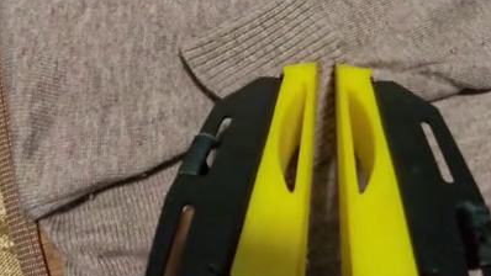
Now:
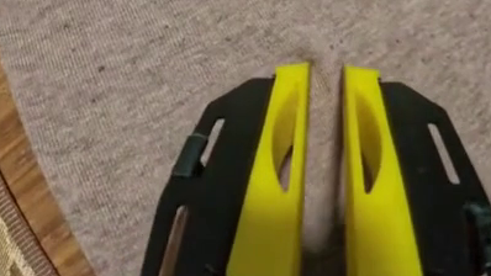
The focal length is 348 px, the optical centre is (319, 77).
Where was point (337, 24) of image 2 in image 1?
out of view
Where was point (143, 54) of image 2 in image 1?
out of view
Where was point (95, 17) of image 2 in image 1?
out of view
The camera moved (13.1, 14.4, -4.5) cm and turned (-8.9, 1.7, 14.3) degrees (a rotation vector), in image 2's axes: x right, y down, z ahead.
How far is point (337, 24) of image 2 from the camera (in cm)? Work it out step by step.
Match in image 1: out of view, so can't triangulate
Depth ≈ 22.3 cm
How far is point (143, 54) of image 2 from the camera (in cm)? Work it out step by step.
Match in image 1: out of view, so can't triangulate
Depth ≈ 19.3 cm
